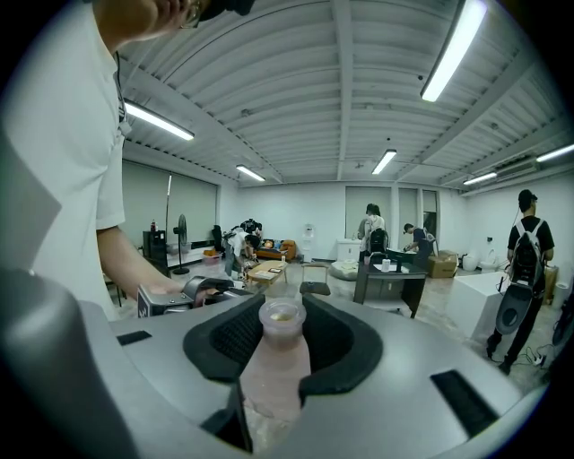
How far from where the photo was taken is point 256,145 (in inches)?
103.88

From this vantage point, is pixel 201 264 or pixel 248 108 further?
pixel 201 264

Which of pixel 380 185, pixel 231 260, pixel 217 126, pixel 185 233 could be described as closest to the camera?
pixel 217 126

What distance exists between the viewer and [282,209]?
4972 millimetres

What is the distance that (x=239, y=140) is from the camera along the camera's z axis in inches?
92.16

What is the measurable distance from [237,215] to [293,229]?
2.466 m

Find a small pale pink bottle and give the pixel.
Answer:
(277,376)

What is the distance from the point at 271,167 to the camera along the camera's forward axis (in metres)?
3.809

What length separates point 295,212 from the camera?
4.825 meters

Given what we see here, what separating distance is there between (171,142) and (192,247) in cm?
293.9

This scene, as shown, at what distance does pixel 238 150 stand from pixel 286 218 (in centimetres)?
294.2

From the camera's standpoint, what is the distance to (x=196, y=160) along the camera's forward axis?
307.4cm

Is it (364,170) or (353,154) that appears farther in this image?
(364,170)

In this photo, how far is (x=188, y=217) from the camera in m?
3.548

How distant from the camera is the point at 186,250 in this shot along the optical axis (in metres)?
3.190

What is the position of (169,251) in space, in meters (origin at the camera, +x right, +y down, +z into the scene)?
(-2.953, 0.600, 2.847)

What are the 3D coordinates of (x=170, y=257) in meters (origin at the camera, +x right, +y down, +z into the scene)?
(-2.952, 0.767, 2.862)

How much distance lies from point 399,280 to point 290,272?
2.462 metres
